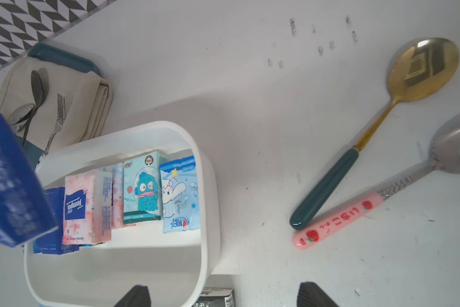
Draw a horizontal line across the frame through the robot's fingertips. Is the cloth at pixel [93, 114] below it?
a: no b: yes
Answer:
a
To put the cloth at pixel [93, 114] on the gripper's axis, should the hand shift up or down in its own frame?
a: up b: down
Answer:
a
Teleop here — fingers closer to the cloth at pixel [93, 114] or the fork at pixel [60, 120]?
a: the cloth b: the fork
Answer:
a
